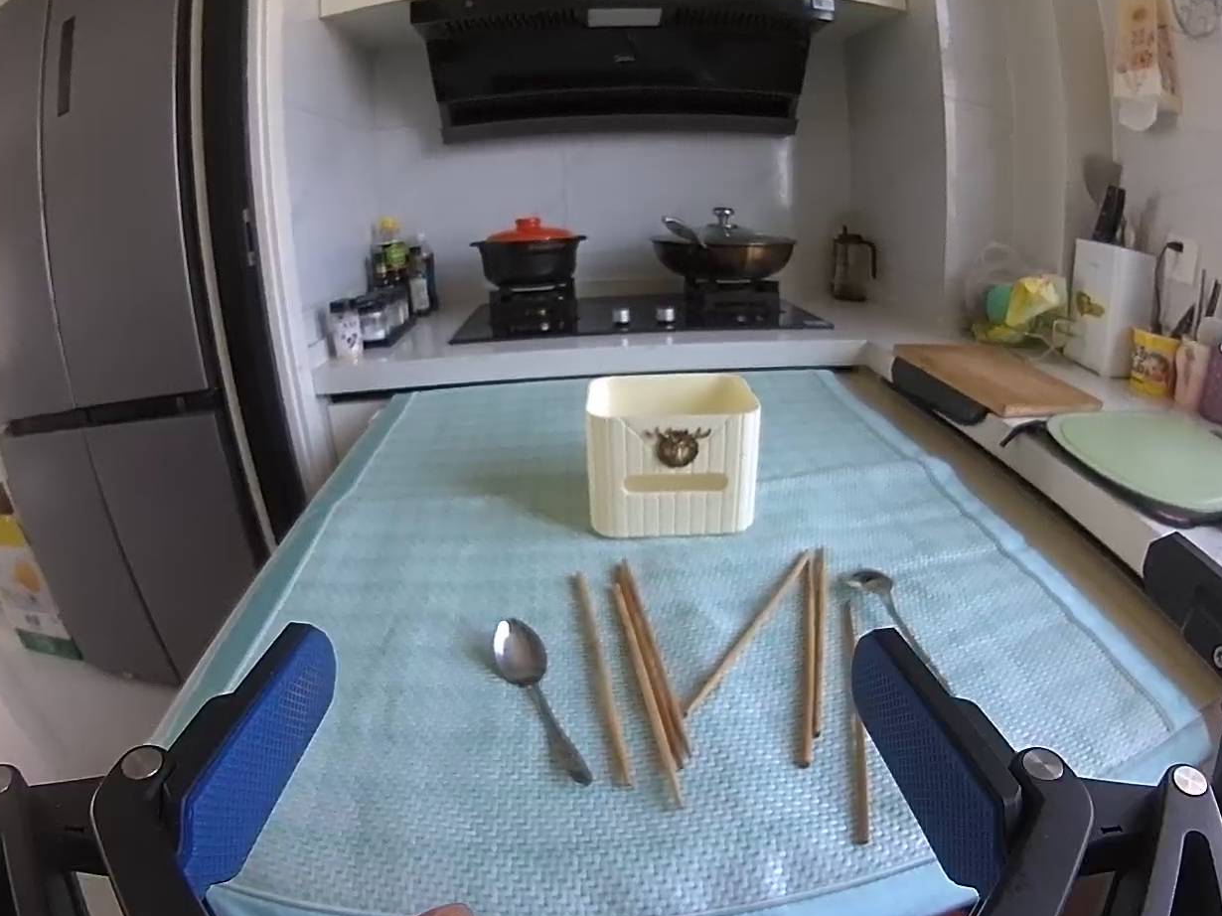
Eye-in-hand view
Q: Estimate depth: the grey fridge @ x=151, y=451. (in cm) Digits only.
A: 104.1
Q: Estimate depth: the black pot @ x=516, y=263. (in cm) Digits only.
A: 123.3
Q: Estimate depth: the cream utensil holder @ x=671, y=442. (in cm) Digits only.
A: 55.2
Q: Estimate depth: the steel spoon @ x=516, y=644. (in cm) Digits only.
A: 43.2
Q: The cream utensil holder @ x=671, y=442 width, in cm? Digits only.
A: 16.0
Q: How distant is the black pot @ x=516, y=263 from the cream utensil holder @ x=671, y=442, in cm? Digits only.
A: 81.9
